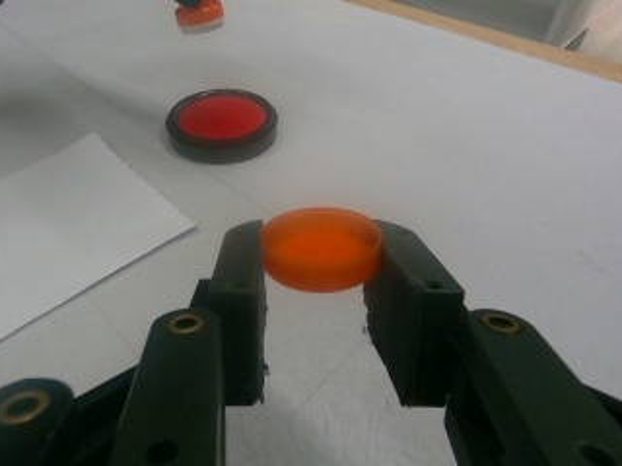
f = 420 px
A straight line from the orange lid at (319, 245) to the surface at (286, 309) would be 3.0in long.
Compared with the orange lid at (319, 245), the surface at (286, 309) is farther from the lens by 2.7in.
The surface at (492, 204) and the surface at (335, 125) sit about 4.3in from each other.
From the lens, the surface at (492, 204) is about 9.1in away.
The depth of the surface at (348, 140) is 10.5in.
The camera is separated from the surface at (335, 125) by 11.0in.
